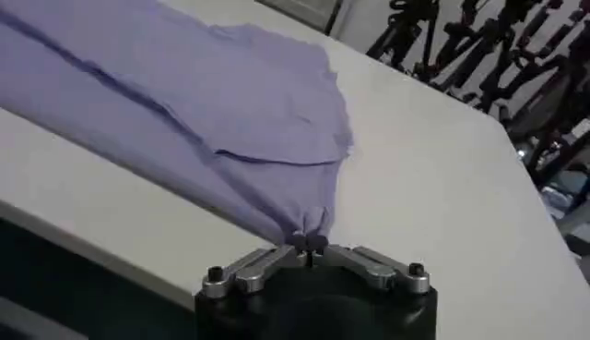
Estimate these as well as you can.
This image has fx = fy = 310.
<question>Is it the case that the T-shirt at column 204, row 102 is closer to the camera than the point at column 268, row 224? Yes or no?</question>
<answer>no</answer>
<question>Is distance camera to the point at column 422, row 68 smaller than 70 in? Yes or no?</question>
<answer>yes</answer>
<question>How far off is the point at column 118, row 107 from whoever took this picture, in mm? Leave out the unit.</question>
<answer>281</answer>
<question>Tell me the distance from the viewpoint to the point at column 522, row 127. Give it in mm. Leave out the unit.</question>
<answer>1126</answer>
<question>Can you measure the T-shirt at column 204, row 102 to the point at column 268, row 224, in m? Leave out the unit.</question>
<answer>0.165</answer>
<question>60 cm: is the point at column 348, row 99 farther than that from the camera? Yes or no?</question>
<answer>no</answer>
